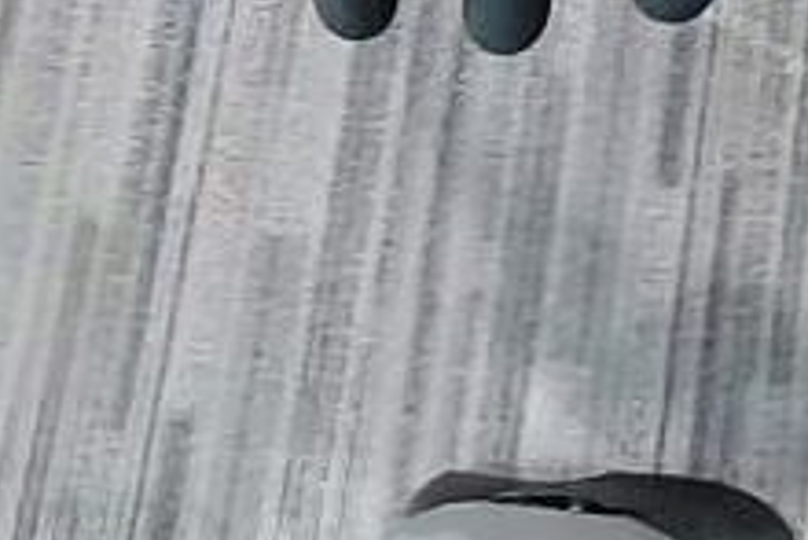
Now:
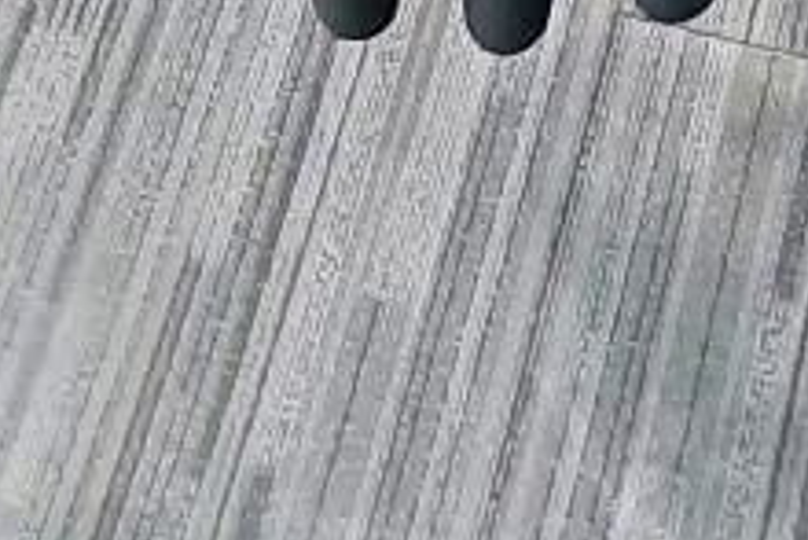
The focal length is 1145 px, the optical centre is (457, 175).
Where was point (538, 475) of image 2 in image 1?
[448, 385]
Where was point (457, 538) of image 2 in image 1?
[377, 454]
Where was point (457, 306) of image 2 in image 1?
[354, 232]
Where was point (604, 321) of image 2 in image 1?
[497, 228]
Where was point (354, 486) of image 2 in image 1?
[272, 417]
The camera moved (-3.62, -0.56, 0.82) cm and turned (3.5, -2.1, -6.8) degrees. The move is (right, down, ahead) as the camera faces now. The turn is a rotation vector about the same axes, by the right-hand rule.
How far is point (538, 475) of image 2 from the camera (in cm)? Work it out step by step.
Match in image 1: (448, 385)
Lens distortion: small
Corrected for the turn = (448, 385) rotated by (-3.5, 2.1, 6.8) degrees = (461, 458)
Parallax in x = 461 - 538 = -77 px
Pixels from centre = 461 - 457 = 4 px
Depth = (focal length * move right - pixels from centre * move ahead) / parallax = (1145 * (-3.62) - 4 * 0.82) / (-77) = (-4144.9 - 3.28) / (-77) = -4148.18 / (-77) = 53.9 cm
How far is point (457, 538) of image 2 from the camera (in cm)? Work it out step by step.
Match in image 1: (377, 454)
Lens distortion: small
Corrected for the turn = (377, 454) rotated by (-3.5, 2.1, 6.8) degrees = (381, 519)
Parallax in x = 381 - 457 = -76 px
Pixels from centre = 381 - 457 = -76 px
Depth = (focal length * move right - pixels from centre * move ahead) / parallax = (1145 * (-3.62) - (-76) * 0.82) / (-76) = (-4144.9 - (-62.32)) / (-76) = -4082.58 / (-76) = 53.7 cm
